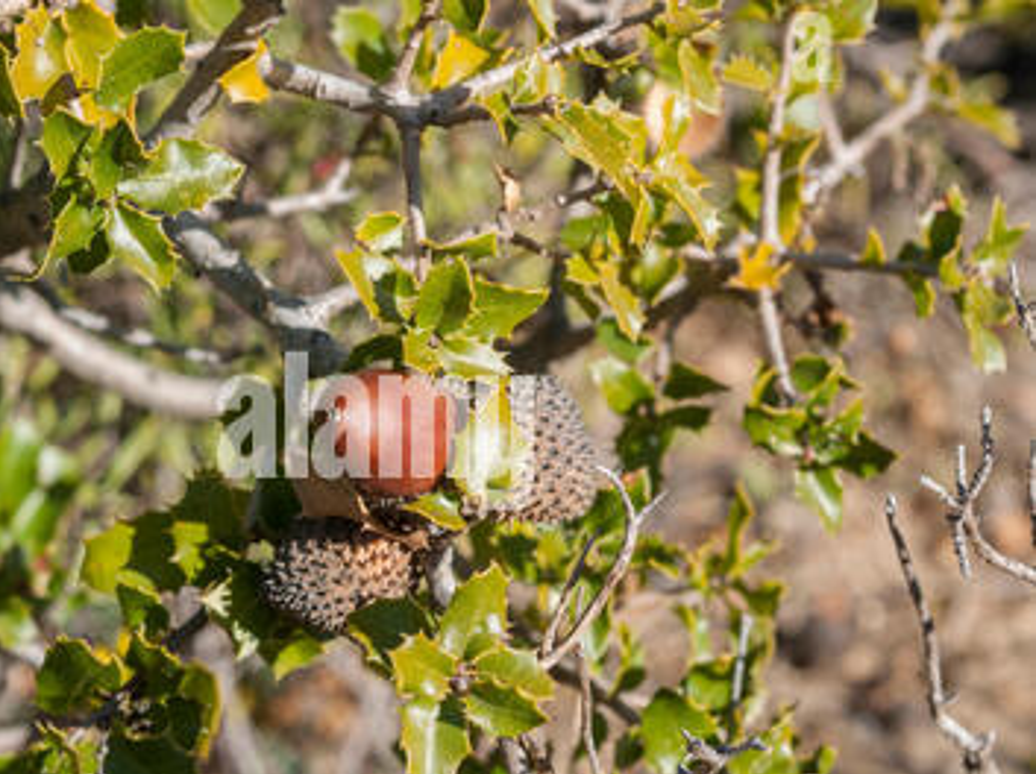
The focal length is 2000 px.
> What's the grasp width for the red acorn near (391, 432)?
1.6 centimeters
> Any idea how wide the twig near (776, 212) is?
0.3 centimeters
> Determine the physical width of the spiny acorn cup near (336, 570).
2.0 centimeters
> Camera-wise, the twig near (776, 212) or the spiny acorn cup near (336, 570), which is closer?
(A) the twig (B) the spiny acorn cup
B
> Quick question, how long is the twig near (776, 212)?
(A) 12.0 centimeters (B) 6.1 centimeters
B
> Report the depth value at the red acorn near (391, 432).
(A) 15.9 centimeters (B) 10.2 centimeters (C) 24.8 centimeters (D) 6.6 centimeters
C
